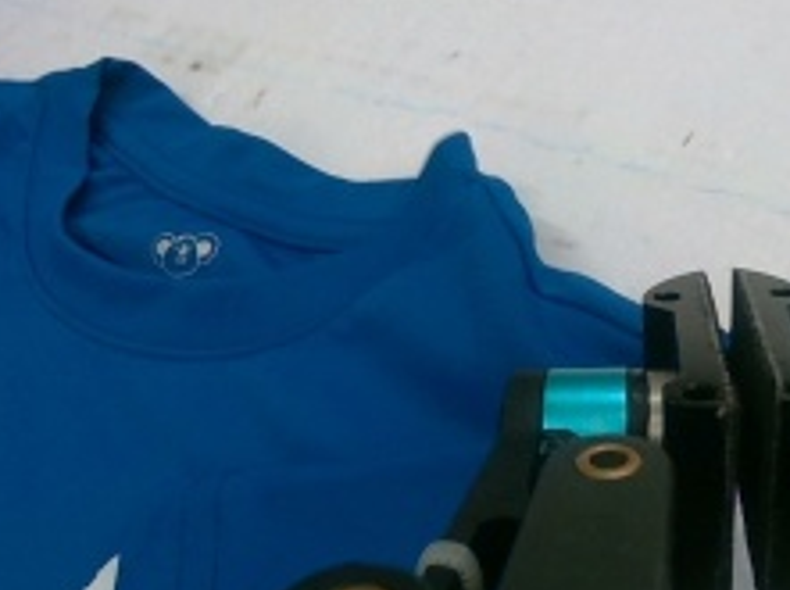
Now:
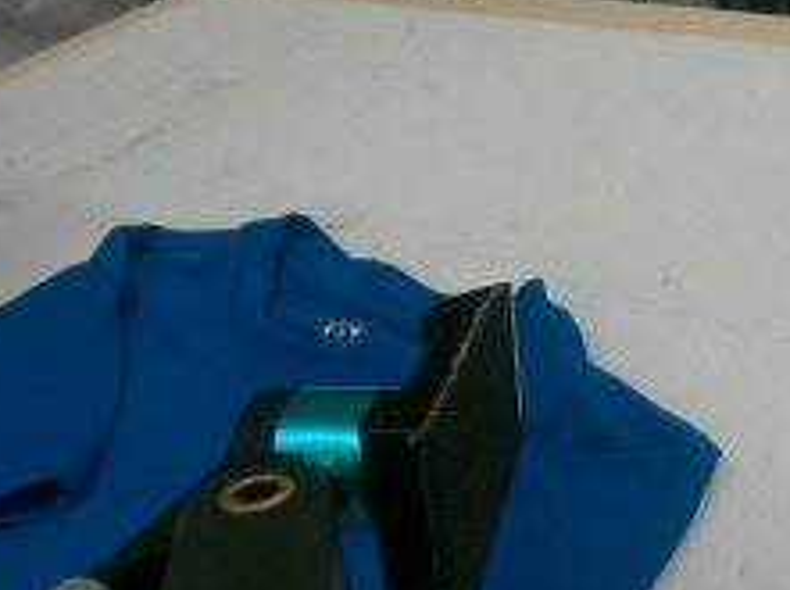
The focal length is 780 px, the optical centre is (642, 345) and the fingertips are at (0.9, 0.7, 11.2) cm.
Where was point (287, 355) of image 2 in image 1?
[102, 293]
